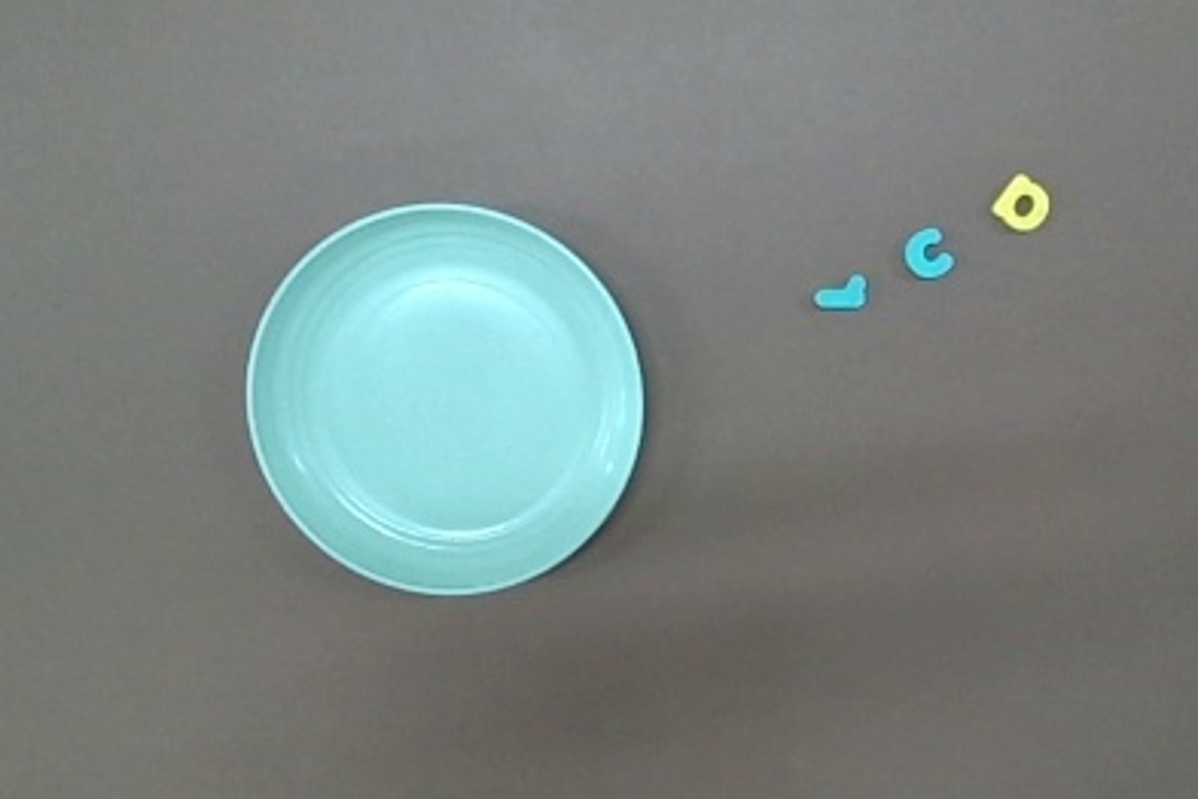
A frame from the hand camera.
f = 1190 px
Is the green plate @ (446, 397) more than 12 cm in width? Yep
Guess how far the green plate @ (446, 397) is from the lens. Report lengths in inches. Its depth is about 24.0 in.
